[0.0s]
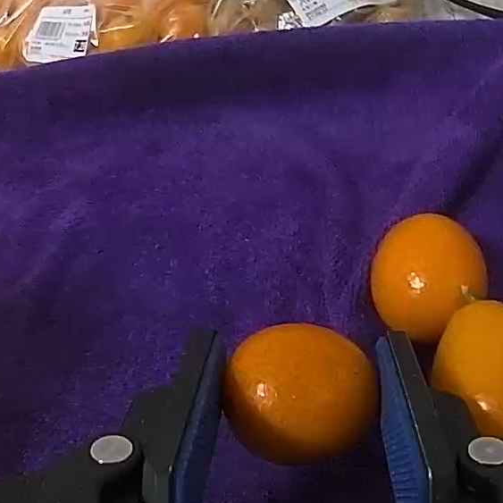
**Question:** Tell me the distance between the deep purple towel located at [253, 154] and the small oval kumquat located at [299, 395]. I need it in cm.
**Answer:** 12.9

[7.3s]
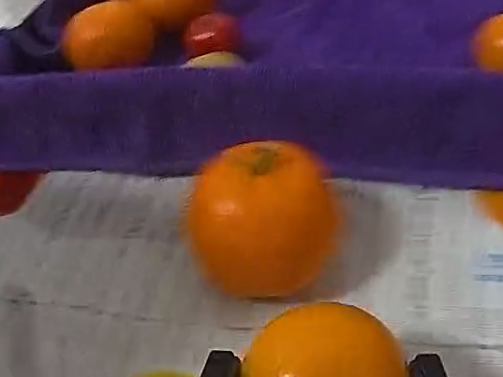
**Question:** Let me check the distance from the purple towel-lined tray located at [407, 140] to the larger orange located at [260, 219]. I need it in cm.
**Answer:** 5.9

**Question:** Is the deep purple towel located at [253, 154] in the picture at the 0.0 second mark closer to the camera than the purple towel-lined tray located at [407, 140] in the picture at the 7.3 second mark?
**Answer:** nope

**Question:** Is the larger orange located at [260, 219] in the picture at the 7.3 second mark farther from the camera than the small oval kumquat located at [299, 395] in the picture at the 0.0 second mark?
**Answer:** yep

